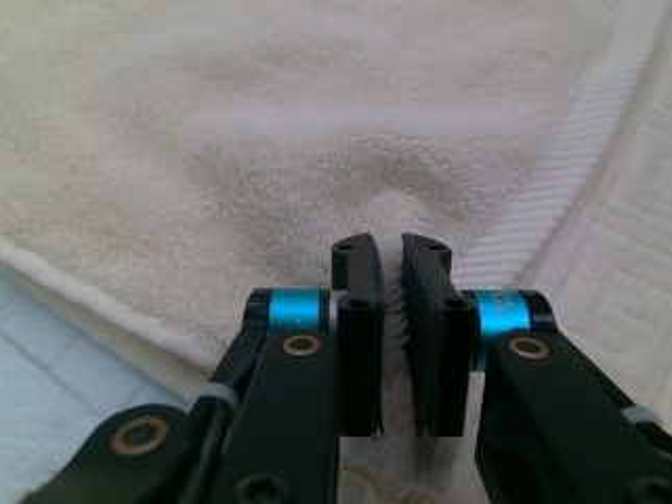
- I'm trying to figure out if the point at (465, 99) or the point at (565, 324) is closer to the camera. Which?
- The point at (565, 324).
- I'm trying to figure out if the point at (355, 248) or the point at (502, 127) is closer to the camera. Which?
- The point at (355, 248).
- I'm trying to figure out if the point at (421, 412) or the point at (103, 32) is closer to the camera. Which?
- The point at (421, 412).
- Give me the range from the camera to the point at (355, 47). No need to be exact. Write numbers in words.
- One hundred sixty-eight millimetres.
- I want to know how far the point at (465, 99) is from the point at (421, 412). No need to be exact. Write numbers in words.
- One hundred twelve millimetres.
